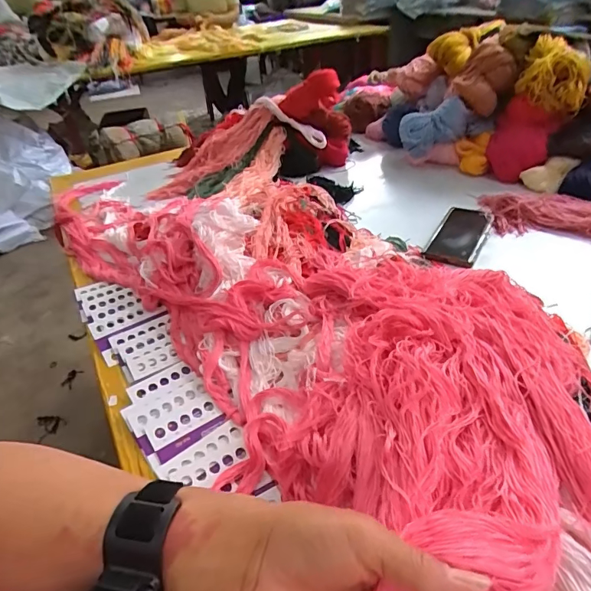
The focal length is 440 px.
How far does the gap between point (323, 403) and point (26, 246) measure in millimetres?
2289

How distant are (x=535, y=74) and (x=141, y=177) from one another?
2.694ft

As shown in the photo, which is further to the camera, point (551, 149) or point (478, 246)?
point (551, 149)

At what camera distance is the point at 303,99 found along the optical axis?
92.5 cm

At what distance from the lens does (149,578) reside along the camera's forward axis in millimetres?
240

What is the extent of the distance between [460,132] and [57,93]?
2.15 meters

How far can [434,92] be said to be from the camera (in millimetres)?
975

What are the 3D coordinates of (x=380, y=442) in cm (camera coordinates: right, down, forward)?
(6.6, 11.3, 33.6)

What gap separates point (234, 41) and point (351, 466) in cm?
247.7

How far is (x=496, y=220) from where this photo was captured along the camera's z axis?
0.71 metres

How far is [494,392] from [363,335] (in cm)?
12.1

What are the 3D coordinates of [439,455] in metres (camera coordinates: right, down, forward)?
(0.106, 0.118, 0.323)

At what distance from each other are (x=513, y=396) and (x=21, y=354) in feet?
5.58

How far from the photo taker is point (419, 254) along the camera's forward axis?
0.66 metres

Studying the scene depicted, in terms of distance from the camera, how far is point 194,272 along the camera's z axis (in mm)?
589

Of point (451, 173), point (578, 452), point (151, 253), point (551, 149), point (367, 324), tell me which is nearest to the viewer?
point (578, 452)

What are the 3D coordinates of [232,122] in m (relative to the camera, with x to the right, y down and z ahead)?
(-0.149, -0.408, 1.029)

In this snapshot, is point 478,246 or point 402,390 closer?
point 402,390

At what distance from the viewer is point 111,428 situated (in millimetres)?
439

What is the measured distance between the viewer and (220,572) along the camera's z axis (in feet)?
0.78

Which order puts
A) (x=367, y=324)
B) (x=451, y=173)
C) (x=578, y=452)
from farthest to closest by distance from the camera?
(x=451, y=173)
(x=367, y=324)
(x=578, y=452)

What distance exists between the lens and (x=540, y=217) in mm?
706

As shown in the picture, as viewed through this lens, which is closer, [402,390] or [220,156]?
[402,390]
